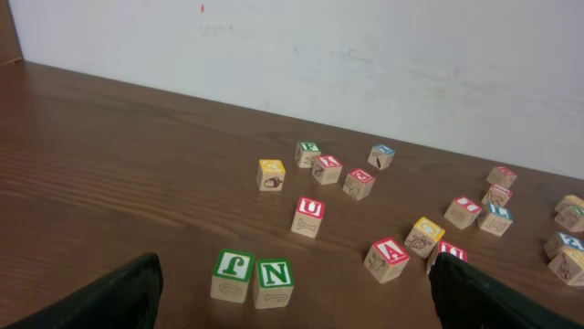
Prompt: The block at pixel (232, 274): offset from the fingertips, in the hand frame?
Response: 5.0 cm to the left, then 11.5 cm down, then 10.7 cm forward.

Prompt: The cube at pixel (272, 278): offset from the fingertips, in the hand frame?
Response: 1.8 cm to the left, then 12.1 cm down, then 10.9 cm forward.

